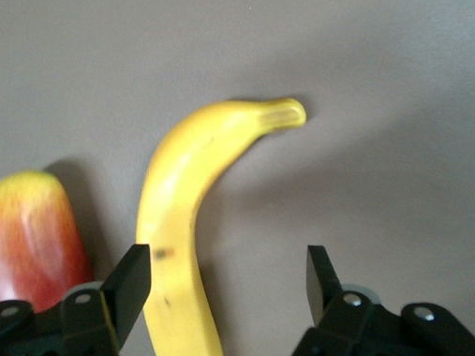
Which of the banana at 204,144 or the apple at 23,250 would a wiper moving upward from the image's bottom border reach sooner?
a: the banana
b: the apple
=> b
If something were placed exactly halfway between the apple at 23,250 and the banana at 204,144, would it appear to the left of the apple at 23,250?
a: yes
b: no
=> b
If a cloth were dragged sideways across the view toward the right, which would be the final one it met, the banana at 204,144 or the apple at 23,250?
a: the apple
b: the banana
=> b
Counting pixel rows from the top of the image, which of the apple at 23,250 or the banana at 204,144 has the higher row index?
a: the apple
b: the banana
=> a
